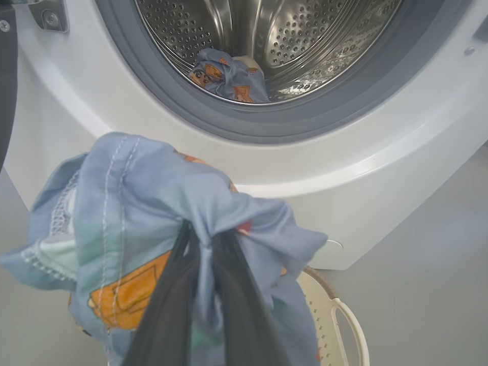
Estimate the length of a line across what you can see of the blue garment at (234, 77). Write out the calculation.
True size ≈ 12.8 cm
Edge pixels: (195, 66), (265, 86)
Apparent size = √((265 − 195)² + (86 − 66)²) = 73 px
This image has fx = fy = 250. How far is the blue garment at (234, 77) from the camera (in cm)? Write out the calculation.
Depth = focal length × true size / apparent size = 250 × 12.8 / 73 = 43.8 cm
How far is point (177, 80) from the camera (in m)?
0.279
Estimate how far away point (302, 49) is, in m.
0.588
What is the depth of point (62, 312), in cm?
39.7
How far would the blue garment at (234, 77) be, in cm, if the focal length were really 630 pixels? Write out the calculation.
Depth = focal length × true size / apparent size = 630 × 12.8 / 73 = 110.5 cm
